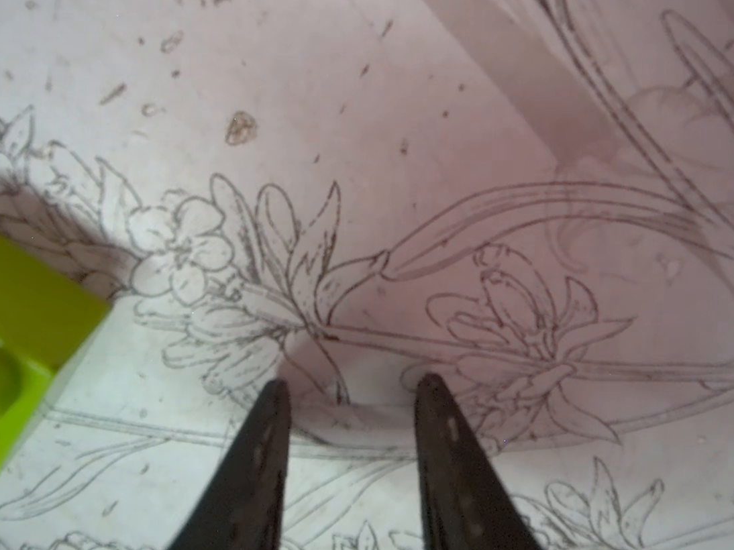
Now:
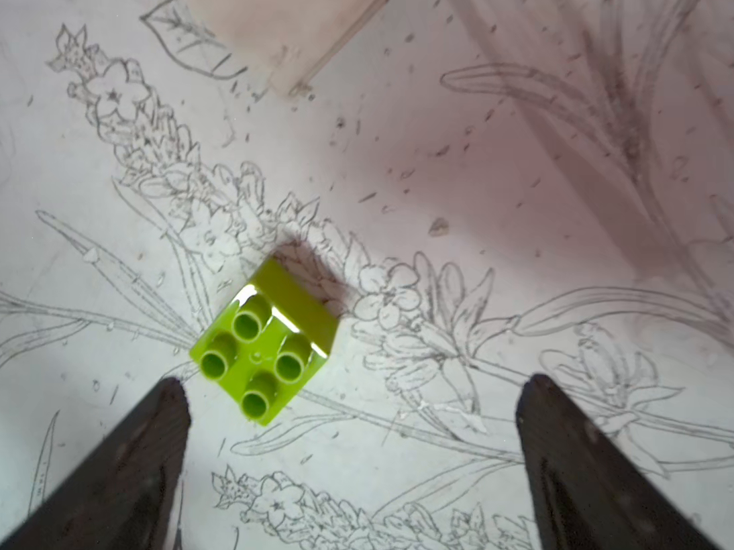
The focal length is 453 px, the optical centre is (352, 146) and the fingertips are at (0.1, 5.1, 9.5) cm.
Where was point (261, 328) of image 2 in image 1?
out of view
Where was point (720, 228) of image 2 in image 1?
[679, 65]
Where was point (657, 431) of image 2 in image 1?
[601, 383]
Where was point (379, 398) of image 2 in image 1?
[198, 407]
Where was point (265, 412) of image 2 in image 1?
out of view
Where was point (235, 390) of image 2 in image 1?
out of view
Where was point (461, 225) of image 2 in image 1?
[277, 118]
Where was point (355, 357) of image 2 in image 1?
[149, 353]
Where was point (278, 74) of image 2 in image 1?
out of view
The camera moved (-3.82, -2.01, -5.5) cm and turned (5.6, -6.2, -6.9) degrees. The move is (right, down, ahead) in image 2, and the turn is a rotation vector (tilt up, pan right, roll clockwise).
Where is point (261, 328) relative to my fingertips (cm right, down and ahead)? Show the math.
Same point in image 1: out of view, so can't triangulate
Estimated depth ≈ 12.6 cm
Right of the camera ≈ -2.5 cm
Down from the camera ≈ 4.7 cm
Offset = (right, down, depth) − fingertips = (-2.5, 4.7, 12.6) − (0.1, 5.1, 9.5) = (-2.6, -0.4, 3.1) cm
Between the fingers? no
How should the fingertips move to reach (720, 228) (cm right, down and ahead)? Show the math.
Same point in image 1: (679, 65)
Lens distortion: small, but non-square pixels can throw off triangulation
Estimated depth ≈ 12.9 cm
Right of the camera = (x − centre x) × depth / focal length = (720 − 352) × 12.9 / 453 = 10.5 cm
Down from the camera = (y − centre y) × depth / focal length = (228 − 146) × 12.9 / 453 = 2.3 cm
Offset = (right, down, depth) − fingertips = (10.5, 2.3, 12.9) − (0.1, 5.1, 9.5) = (10.4, -2.8, 3.4) cm
Between the fingers? no
